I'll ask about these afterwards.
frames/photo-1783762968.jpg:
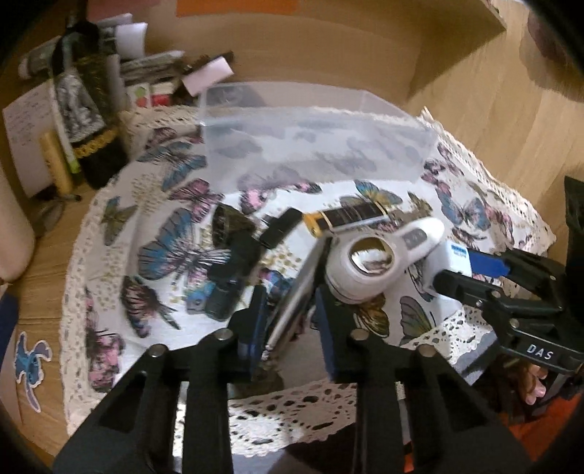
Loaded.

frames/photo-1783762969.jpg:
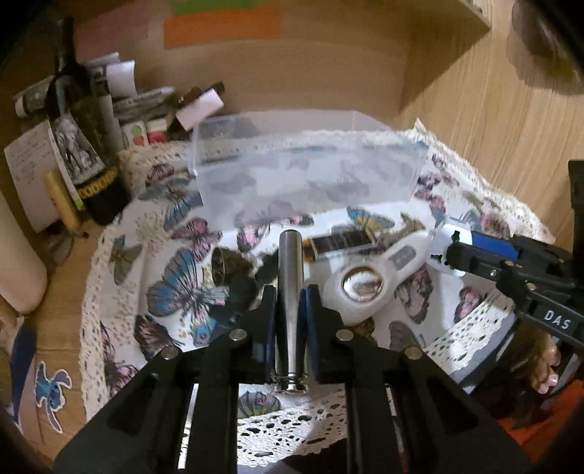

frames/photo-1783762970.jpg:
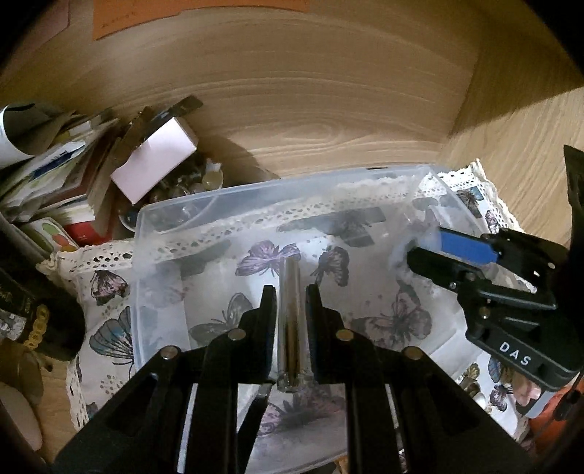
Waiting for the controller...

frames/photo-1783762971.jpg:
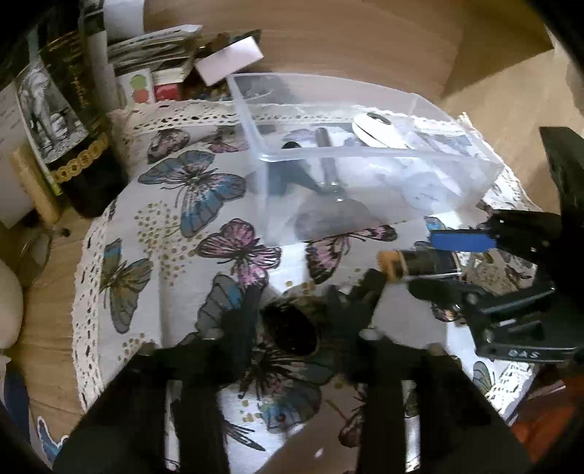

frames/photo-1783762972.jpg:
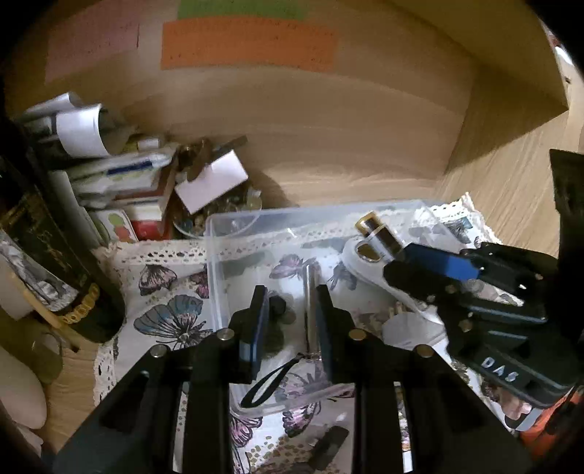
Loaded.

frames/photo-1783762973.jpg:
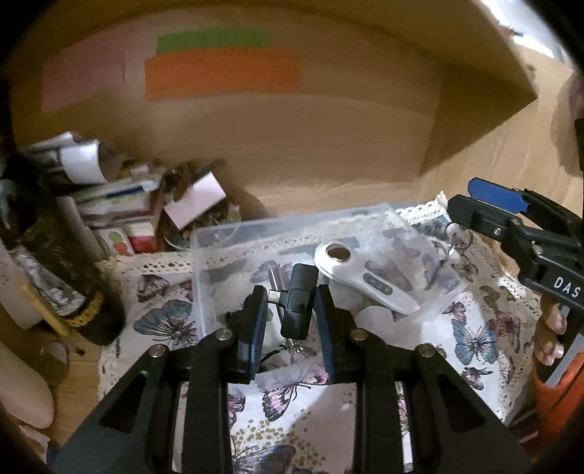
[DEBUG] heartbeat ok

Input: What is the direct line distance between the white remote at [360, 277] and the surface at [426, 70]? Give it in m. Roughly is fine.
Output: 0.41 m
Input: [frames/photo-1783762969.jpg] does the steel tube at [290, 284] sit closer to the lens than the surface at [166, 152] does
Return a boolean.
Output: true
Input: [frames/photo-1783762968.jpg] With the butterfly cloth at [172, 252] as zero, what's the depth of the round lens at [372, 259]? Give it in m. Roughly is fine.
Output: -0.02 m
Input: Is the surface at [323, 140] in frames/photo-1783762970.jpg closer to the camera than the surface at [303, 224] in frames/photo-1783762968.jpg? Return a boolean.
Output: false
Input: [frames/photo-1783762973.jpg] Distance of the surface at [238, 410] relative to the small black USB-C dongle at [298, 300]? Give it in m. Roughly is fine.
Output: 0.13 m
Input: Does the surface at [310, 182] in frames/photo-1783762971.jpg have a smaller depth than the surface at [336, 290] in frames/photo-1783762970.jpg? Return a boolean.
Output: true
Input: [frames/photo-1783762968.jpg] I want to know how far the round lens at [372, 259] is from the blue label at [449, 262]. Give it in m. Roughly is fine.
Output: 0.06 m
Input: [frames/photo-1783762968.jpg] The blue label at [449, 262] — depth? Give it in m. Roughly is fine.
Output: 0.13 m
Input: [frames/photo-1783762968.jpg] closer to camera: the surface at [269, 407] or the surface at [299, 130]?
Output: the surface at [269, 407]
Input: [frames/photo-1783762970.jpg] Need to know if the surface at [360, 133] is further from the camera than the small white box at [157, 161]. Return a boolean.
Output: true
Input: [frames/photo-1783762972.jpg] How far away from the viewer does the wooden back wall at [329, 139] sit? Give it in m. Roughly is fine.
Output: 0.30 m
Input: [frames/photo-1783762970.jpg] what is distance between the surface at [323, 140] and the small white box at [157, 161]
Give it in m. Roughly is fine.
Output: 0.21 m
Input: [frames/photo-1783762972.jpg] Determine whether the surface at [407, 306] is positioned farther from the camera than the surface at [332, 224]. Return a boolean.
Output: false
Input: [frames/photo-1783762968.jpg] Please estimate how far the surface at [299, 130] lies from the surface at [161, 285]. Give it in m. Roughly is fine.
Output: 0.16 m
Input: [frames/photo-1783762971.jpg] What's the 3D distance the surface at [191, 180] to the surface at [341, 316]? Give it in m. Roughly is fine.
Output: 0.15 m
